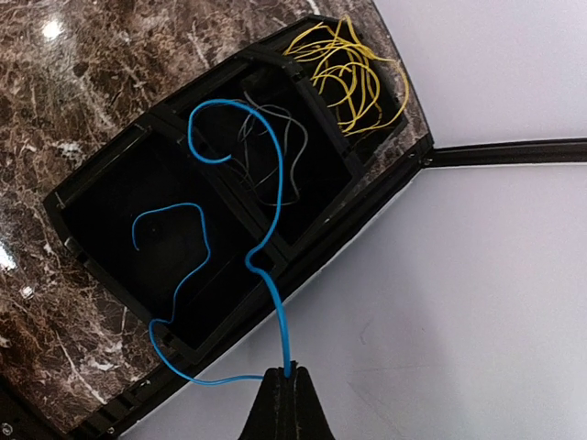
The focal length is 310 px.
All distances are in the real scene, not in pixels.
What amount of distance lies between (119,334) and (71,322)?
0.167 ft

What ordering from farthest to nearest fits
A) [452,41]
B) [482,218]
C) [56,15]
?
1. [452,41]
2. [482,218]
3. [56,15]

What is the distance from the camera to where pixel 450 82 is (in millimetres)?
466

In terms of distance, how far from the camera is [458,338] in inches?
9.55

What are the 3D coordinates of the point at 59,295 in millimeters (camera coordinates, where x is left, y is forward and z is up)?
(211, 236, -70)

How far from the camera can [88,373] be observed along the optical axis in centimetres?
24.8

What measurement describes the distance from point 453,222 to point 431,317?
0.564ft

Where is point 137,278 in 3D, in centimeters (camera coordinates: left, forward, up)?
(14.2, 27.6, -5.5)

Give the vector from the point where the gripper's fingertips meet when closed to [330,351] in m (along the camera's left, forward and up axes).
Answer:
(-0.048, 0.215, -0.085)

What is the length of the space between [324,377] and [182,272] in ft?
0.572

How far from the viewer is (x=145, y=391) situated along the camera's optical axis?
0.297 metres

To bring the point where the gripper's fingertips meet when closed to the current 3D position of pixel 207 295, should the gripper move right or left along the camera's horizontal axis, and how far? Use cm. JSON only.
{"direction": "left", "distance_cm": 7.6}

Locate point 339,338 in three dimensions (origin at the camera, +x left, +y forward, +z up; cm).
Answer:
(-5.9, 31.9, -12.7)

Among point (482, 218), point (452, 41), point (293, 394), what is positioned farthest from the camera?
point (452, 41)

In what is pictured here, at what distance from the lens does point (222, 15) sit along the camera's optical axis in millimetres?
305

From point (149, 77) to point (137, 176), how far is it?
10.1cm

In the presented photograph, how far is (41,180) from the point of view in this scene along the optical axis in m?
0.223

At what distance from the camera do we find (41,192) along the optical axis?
0.224 m

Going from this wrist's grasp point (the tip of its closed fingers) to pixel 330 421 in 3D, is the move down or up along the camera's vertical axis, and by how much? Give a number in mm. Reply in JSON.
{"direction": "down", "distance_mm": 122}

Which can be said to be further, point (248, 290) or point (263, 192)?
point (263, 192)

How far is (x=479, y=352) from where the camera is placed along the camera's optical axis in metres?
0.218

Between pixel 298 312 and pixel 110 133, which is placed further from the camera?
pixel 298 312

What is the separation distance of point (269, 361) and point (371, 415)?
0.144 m

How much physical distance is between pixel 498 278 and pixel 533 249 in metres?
0.060

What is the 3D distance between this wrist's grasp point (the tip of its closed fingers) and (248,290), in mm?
172

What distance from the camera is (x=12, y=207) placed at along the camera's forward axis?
8.21 inches

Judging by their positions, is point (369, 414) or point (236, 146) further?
point (236, 146)
